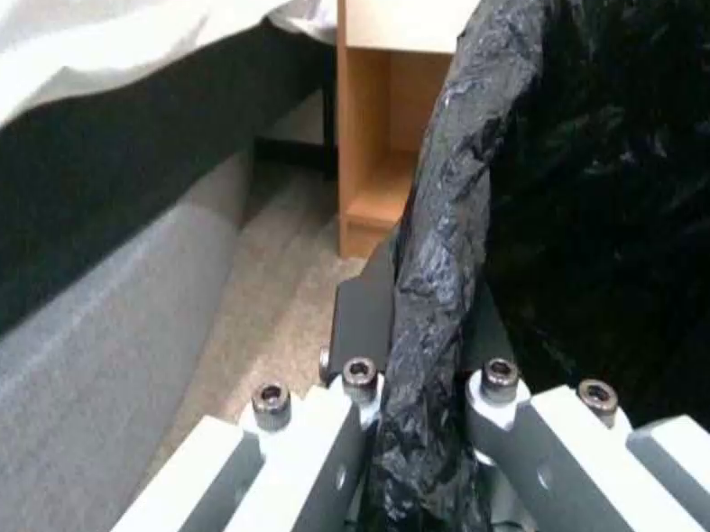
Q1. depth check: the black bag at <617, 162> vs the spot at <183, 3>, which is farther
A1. the spot at <183, 3>

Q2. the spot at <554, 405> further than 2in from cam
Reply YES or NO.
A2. YES

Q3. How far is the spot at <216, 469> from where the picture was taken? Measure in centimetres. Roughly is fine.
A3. around 8cm

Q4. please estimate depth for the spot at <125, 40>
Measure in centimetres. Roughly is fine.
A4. around 31cm

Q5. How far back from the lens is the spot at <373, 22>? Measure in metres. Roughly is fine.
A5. around 0.63m

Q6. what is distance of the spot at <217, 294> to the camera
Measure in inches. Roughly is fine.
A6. around 26in

